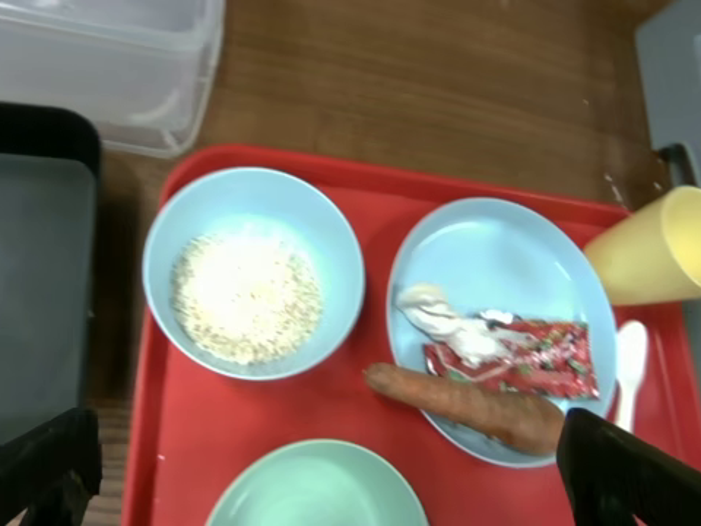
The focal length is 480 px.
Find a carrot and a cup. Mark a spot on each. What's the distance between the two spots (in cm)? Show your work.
Carrot: at (514, 417), depth ≈ 28.1 cm
Cup: at (671, 256), depth ≈ 30.0 cm
Gap across the image ≈ 14.5 cm
Depth gap = 30.0 − 28.1 = 1.9 cm
Distance = √(gap across the image² + depth gap²) = √(14.5² + 1.9²) = 14.6 cm
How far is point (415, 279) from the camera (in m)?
0.33
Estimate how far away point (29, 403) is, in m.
0.25
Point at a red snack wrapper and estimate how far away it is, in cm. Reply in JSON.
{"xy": [546, 367], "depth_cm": 33.3}
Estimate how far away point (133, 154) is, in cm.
30.6
